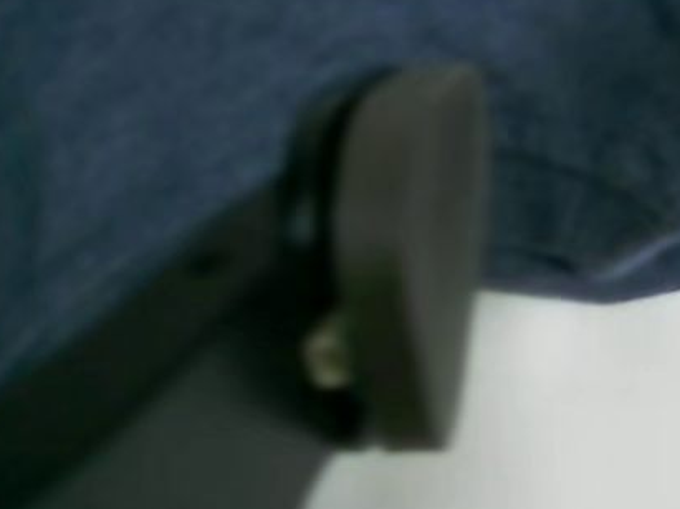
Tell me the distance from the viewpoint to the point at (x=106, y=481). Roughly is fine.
About 7 cm.

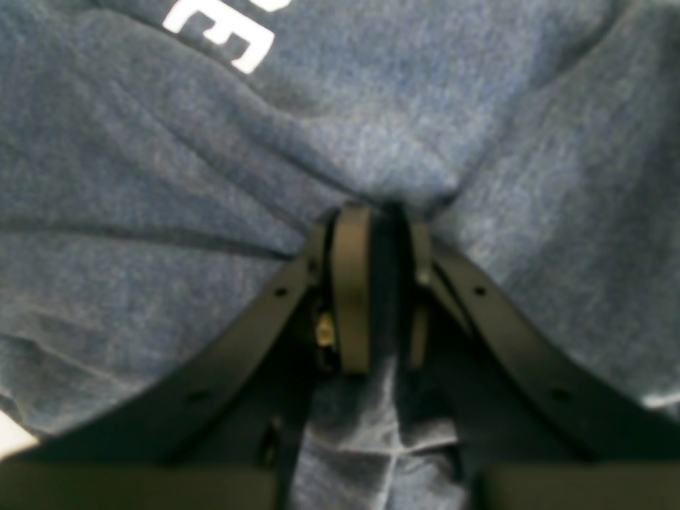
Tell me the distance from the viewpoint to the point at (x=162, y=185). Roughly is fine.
About 11 cm.

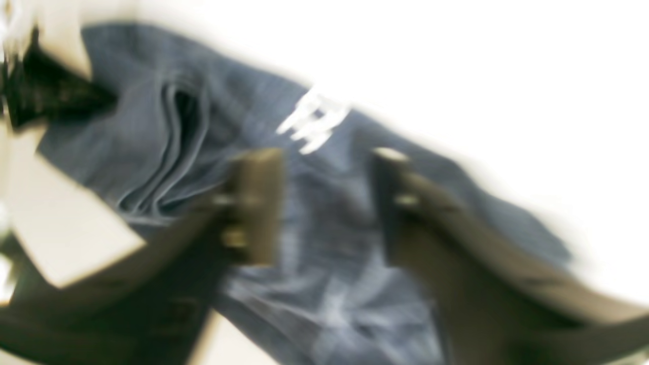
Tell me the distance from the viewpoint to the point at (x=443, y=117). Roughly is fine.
About 22 cm.

